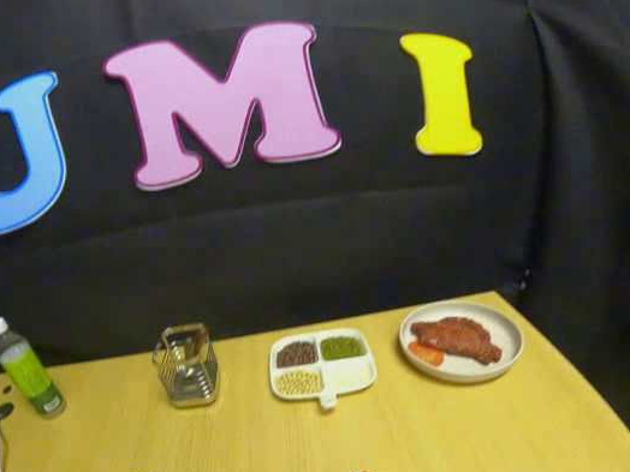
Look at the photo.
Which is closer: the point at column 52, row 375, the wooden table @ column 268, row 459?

The wooden table @ column 268, row 459

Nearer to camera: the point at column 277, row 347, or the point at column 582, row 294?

The point at column 277, row 347

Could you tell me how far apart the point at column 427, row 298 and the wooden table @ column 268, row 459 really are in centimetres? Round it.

Approx. 54 centimetres

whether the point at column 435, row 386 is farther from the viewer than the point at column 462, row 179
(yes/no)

No

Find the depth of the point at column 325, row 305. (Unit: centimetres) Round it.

Approx. 78 centimetres

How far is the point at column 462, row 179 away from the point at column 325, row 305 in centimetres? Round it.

Approx. 41 centimetres

